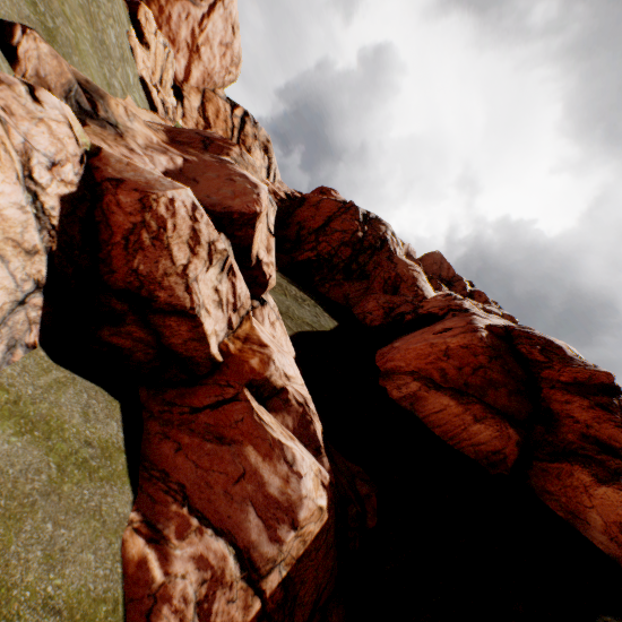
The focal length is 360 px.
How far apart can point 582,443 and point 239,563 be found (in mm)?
17583

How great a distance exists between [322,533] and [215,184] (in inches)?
474

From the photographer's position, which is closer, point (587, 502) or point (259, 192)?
point (259, 192)

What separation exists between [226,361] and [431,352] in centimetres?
1387

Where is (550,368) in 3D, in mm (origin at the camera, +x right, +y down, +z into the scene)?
(12541, 2994, 19804)

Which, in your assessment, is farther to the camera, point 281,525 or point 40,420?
point 281,525

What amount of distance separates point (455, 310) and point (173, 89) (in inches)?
1854

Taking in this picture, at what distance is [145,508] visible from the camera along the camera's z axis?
8.09 m

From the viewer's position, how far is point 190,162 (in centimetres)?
1409

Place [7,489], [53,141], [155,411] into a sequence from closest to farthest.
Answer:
[7,489], [53,141], [155,411]

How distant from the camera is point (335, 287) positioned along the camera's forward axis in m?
34.0

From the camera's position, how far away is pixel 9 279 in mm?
7084

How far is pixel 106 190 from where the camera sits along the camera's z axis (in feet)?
30.1

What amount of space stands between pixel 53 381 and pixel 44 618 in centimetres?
440

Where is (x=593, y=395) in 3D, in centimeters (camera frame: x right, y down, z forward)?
(1412, 422, 1902)

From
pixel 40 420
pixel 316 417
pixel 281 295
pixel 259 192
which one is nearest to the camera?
pixel 40 420

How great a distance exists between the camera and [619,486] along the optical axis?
52.0ft

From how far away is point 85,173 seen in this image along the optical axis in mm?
9140

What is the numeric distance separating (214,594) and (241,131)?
61.1 m

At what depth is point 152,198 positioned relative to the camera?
9.44m

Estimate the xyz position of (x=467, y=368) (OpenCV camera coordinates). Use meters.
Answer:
(8.33, 3.04, 19.89)

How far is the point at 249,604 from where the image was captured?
26.0 ft

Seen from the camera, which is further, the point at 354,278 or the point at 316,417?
the point at 354,278
